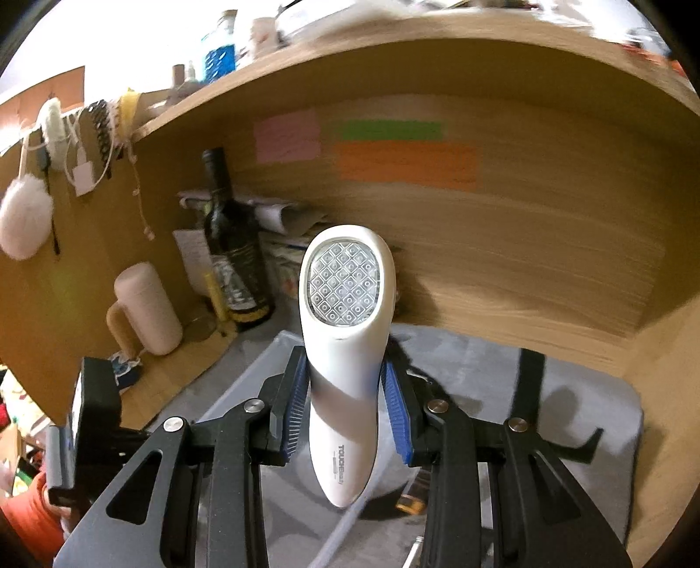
spatial distance point [389, 466] to the white handheld gadget located at [346, 350]: 20.3 cm.
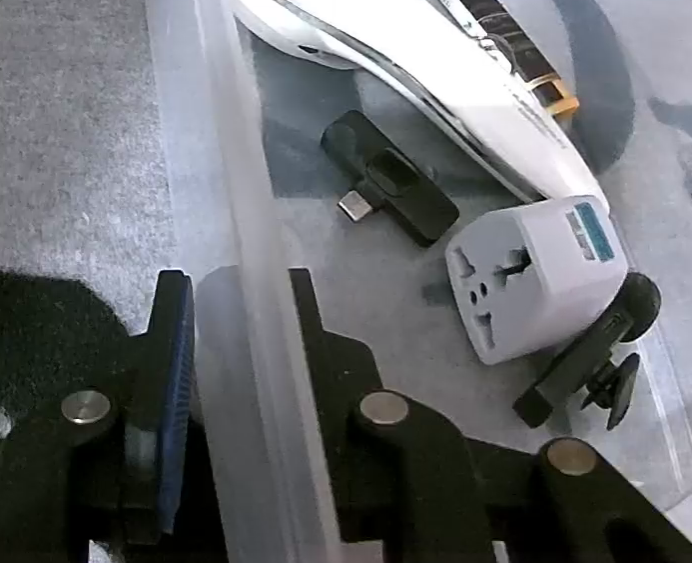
spatial distance the white travel plug adapter located at [536, 278] to the slim black-and-gold lighter located at [495, 29]: 11.6 cm.
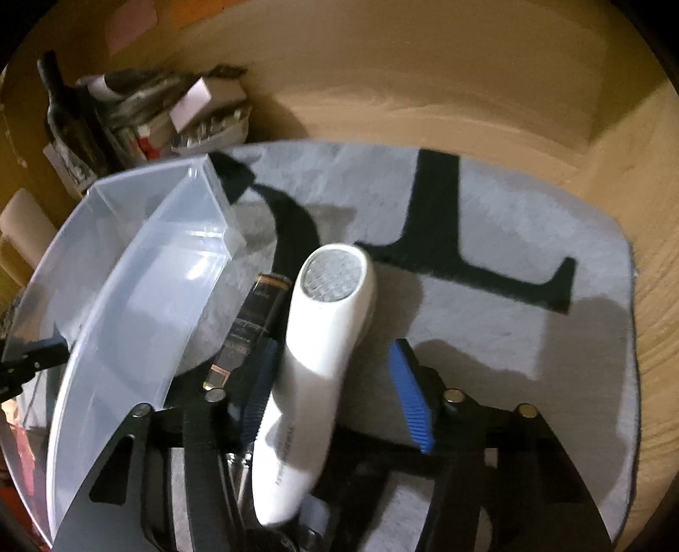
spatial distance the white lint shaver located at [322, 339] to the dark slim tube located at [251, 322]: 5.1 cm.
